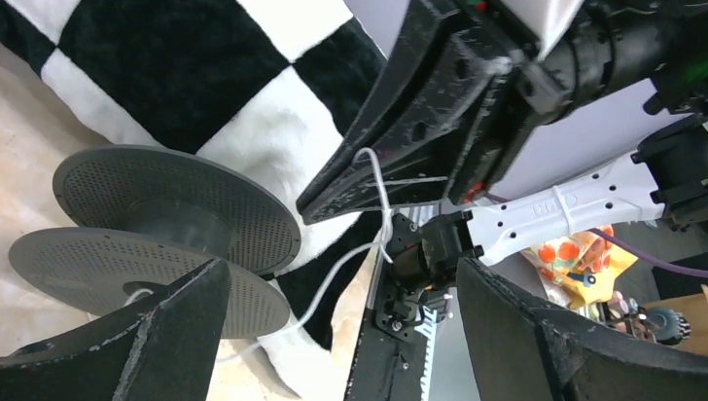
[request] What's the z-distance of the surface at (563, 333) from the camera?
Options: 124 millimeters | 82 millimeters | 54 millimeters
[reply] 82 millimeters
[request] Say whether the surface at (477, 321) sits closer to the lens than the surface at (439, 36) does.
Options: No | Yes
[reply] Yes
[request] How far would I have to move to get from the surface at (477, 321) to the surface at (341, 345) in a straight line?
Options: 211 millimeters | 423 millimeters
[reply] 423 millimeters
